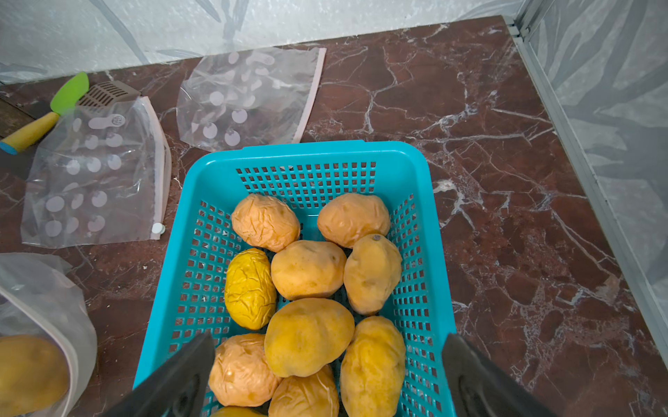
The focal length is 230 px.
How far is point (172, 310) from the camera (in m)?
0.222
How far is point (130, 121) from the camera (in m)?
0.424
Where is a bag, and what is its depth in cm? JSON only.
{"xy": [247, 94], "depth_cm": 42.2}
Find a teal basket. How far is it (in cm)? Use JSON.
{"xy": [304, 174], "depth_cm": 28.5}
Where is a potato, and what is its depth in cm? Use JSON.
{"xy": [374, 359], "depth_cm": 21.7}
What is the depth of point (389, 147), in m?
0.252
